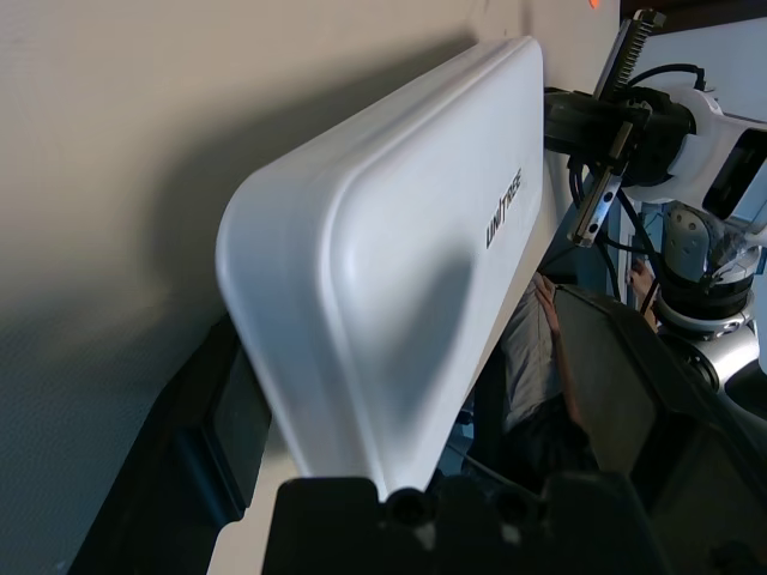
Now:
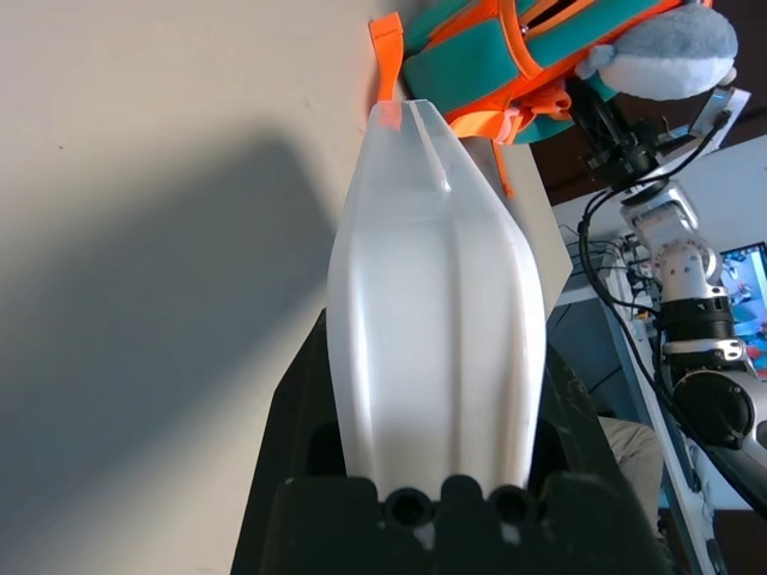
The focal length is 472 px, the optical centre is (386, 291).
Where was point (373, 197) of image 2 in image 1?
moved
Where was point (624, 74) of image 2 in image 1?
out of view
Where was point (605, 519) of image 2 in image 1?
on the gripper
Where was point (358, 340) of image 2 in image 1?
moved
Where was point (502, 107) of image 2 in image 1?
out of view
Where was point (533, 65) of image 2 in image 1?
out of view
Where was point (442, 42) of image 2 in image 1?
out of view
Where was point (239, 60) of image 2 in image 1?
out of view
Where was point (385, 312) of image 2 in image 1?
moved
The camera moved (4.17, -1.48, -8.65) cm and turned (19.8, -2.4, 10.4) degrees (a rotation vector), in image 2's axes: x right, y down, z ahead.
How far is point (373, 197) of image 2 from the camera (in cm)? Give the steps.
Match in image 1: it moved, so can't triangulate
Estimated depth ≈ 8.4 cm
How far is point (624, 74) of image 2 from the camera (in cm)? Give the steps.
Match in image 1: out of view, so can't triangulate
Estimated depth ≈ 35.5 cm
